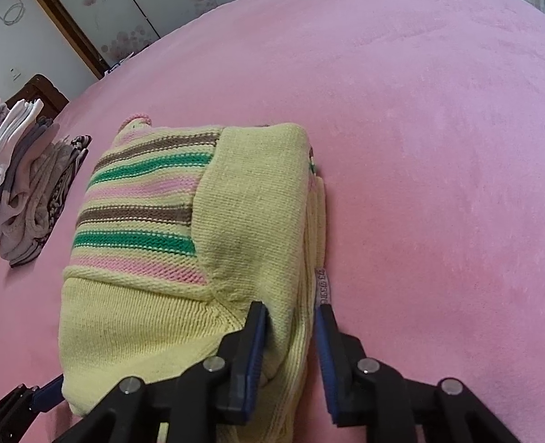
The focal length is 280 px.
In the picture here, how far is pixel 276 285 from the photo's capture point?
0.376 ft

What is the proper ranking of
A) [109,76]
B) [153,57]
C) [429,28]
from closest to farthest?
[429,28] → [153,57] → [109,76]

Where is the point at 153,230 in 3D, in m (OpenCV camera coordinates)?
(-0.059, 0.004, 0.130)

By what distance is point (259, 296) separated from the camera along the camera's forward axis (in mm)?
116

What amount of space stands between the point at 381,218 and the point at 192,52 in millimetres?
610

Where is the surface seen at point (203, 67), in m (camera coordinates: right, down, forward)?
(-0.121, -0.263, 0.415)

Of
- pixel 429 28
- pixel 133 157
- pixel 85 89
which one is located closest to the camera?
pixel 133 157

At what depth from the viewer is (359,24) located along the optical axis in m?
0.29

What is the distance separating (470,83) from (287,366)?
0.766 feet

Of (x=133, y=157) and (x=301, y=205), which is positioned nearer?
(x=301, y=205)

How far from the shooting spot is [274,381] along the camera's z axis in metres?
0.10

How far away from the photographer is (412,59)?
20.2 cm

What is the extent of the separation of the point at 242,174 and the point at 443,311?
112mm

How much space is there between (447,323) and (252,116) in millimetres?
223

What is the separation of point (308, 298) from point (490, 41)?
0.31 m

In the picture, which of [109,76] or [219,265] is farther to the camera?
[109,76]

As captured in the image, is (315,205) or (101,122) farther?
(101,122)

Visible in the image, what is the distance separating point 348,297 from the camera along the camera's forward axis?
12.4 cm

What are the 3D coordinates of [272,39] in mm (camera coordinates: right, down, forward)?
(-4, -279, 363)

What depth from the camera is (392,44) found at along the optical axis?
0.23 m

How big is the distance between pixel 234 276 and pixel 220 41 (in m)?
0.56

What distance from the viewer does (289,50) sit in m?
0.31

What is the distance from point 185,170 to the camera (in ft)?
0.44
